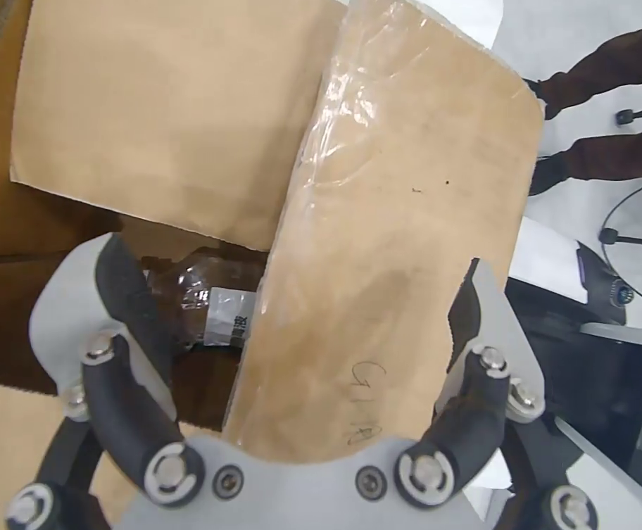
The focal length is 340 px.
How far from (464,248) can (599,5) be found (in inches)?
63.34

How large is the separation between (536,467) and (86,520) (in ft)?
0.319

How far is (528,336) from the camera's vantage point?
2.298ft

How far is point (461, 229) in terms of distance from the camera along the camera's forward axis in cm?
16.3

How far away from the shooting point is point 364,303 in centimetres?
15.1

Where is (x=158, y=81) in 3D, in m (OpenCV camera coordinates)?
(-0.072, -0.081, 0.138)

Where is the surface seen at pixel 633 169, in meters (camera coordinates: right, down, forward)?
(0.823, -0.249, 0.863)

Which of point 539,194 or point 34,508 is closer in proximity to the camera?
point 34,508

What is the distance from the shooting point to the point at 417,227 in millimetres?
155

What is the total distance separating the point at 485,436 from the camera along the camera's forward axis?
71 millimetres

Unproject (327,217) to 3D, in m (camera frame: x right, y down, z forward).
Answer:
(0.003, -0.020, 0.140)

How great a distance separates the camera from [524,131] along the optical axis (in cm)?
16.9

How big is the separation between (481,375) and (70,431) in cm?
9.9

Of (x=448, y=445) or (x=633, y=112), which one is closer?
(x=448, y=445)

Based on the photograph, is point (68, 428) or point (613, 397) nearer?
point (68, 428)

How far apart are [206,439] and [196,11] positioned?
158 mm

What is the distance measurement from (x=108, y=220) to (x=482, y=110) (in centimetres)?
27.6

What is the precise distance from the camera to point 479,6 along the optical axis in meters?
0.335

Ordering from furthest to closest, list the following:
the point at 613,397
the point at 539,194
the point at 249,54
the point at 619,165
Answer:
the point at 539,194 → the point at 619,165 → the point at 613,397 → the point at 249,54

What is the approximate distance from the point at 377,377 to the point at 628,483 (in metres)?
0.535

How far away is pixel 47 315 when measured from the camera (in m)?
0.082

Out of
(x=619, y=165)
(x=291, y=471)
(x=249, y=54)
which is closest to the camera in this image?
(x=291, y=471)

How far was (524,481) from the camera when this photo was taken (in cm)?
7.7
